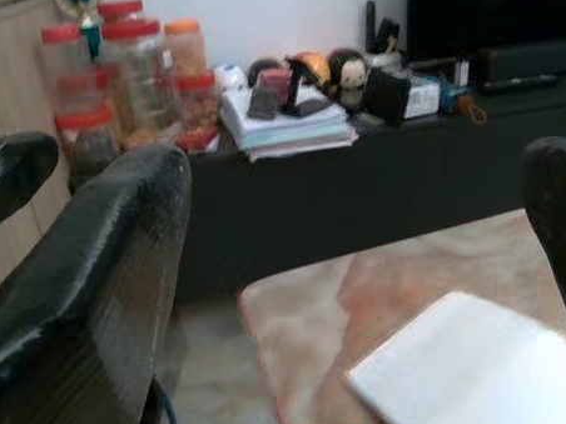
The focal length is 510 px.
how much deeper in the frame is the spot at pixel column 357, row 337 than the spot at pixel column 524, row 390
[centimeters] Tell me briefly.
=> 6.8 centimeters.
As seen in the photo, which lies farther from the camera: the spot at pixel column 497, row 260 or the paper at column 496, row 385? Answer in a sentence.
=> The spot at pixel column 497, row 260 is deeper.
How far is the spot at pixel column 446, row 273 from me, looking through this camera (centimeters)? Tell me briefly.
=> Around 33.8 centimeters.
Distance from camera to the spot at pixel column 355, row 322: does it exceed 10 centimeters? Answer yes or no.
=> Yes
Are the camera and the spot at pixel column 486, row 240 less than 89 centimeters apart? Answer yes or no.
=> Yes
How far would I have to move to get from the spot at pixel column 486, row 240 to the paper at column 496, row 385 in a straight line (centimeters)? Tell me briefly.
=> Looks like 15.5 centimeters.
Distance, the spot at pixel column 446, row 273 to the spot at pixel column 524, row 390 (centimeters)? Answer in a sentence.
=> They're about 11.9 centimeters apart.
